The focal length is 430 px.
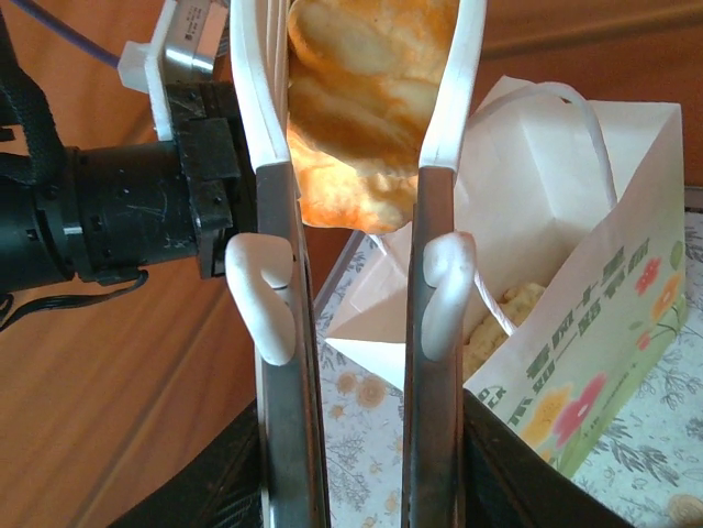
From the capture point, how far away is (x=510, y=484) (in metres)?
0.06

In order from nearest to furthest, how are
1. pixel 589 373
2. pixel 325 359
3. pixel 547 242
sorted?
pixel 589 373, pixel 547 242, pixel 325 359

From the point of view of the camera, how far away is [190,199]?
0.18m

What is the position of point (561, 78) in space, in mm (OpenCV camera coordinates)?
(209, -189, 424)

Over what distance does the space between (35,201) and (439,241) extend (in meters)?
0.17

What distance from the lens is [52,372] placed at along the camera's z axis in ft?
1.55

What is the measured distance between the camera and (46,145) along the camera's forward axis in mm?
166

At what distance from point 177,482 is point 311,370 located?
2.9cm

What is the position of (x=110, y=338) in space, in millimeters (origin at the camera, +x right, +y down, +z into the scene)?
(-291, 84, 509)

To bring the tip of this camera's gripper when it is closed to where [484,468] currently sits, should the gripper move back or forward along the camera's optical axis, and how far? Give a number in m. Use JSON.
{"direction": "back", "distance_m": 0.025}

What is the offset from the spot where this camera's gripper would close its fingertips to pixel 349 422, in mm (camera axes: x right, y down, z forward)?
(-6, 158, 429)

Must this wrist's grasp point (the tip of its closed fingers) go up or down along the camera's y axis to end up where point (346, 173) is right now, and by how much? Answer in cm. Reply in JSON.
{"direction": "up", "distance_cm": 6.1}

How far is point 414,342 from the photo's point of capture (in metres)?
0.08

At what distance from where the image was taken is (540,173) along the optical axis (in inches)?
12.92

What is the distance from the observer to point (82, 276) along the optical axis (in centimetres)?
18.6

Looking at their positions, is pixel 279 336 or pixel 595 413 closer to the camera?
pixel 279 336

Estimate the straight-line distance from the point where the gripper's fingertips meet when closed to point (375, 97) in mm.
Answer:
91

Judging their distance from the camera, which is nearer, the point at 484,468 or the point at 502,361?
the point at 484,468

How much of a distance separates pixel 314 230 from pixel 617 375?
1.580ft

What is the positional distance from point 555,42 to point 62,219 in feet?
1.39

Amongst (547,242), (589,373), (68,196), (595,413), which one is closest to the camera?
(68,196)

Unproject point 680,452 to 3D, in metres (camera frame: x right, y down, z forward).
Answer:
(0.263, 0.148, 0.340)

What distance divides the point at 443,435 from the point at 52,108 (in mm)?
515

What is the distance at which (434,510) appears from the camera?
73mm

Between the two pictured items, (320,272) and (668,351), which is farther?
(320,272)

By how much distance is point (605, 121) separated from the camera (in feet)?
0.80

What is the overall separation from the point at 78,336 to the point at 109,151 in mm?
385
